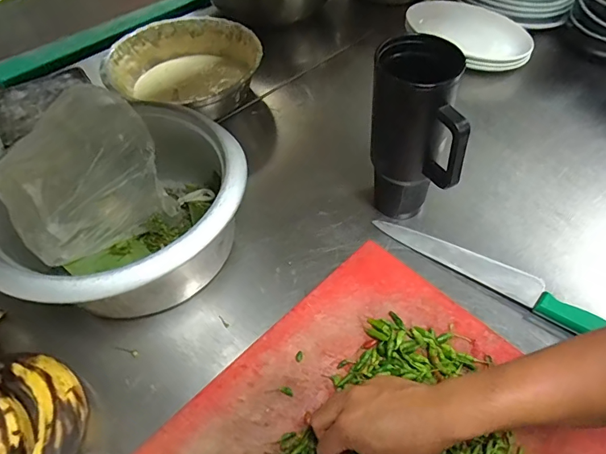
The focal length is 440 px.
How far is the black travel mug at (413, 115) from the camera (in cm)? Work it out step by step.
Edge pixels: (414, 33), (414, 215)
Real size ≈ 23.6 cm
Size in the image = 215 − 33 = 182 px
Depth = focal length × real size / size in the image = 440 × 23.6 / 182 = 57.1 cm
